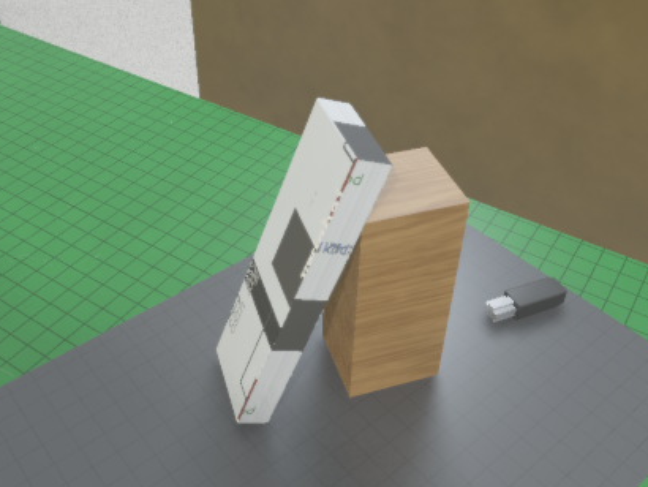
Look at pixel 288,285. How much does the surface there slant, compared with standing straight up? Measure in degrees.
20 deg
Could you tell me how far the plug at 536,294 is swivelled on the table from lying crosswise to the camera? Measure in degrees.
24 deg
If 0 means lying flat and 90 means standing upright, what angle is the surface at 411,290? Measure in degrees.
90 deg
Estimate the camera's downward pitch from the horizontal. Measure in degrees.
41 deg
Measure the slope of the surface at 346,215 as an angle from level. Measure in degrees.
90 deg
